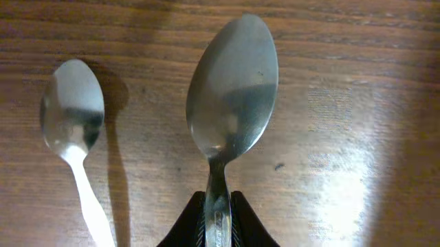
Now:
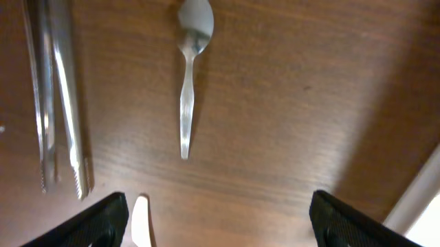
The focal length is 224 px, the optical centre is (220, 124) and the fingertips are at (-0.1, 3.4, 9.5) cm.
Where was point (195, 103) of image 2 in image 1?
[117, 210]
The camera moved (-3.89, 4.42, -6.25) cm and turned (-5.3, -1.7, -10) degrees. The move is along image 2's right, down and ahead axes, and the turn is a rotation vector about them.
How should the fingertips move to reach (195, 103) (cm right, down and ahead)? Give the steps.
In image 1: (117, 210)
Lens distortion: small
Corrected for the turn = (117, 210) rotated by (5.3, 1.7, 10) degrees = (117, 168)
Parallax in x = 117 - 195 = -78 px
Pixels from centre = 117 - 220 = -103 px
Depth = (focal length · move right - pixels from centre · move ahead) / parallax = (224 · (-3.89) - (-103) · (-6.25)) / (-78) = (-871.36 - 643.75) / (-78) = -1515.11 / (-78) = 19.4 cm
Right of the camera = (x - centre x) · depth / focal length = (195 - 220) · 19.4 / 224 = -2.2 cm
Down from the camera = (y - centre y) · depth / focal length = (103 - 124) · 19.4 / 224 = -1.8 cm
From the fingertips = (right, down, depth) - fingertips = (-2.2, -1.8, 19.4) - (-0.1, 3.4, 9.5) = (-2.1, -5.2, 9.9) cm
If I closed now, would that point be between the fingertips? no
